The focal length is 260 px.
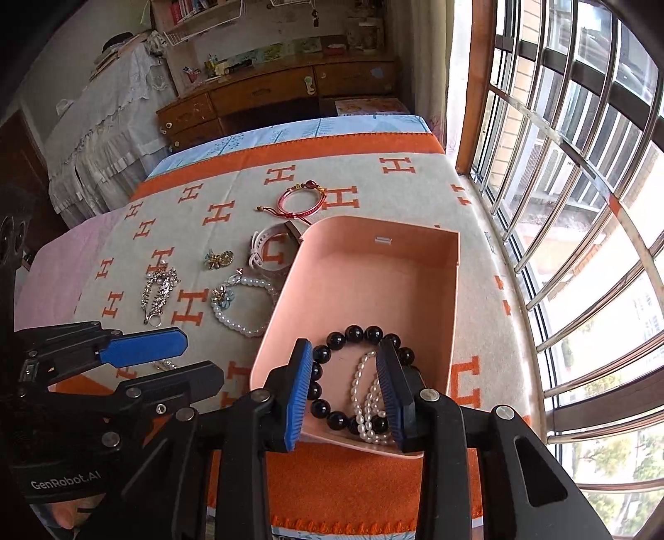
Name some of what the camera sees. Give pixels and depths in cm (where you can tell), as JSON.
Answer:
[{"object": "big window", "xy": [581, 175]}, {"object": "wooden dresser", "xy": [265, 96], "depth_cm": 86.4}, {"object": "white lace cover", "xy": [111, 104]}]

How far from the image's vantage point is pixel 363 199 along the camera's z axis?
306mm

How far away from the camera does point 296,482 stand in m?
0.15

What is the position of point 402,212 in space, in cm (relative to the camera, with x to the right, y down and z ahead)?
(7.1, -8.8, 28.9)

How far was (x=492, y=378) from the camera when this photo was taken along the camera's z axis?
0.592ft

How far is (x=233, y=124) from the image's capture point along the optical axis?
0.99 metres

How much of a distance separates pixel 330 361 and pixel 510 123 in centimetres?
88.4

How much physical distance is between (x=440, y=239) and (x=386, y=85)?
1020 millimetres

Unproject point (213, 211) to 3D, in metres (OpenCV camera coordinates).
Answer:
(-0.193, -0.110, 0.332)

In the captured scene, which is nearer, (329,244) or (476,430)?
(476,430)

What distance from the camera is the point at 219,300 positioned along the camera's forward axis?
245mm

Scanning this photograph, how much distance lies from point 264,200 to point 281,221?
0.184 ft

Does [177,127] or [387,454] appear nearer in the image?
[387,454]

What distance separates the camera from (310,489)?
15.0 cm

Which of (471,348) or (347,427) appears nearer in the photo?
(347,427)

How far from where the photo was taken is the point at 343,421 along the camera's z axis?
167 millimetres

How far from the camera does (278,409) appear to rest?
0.08 metres

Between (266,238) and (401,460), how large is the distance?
0.26 metres
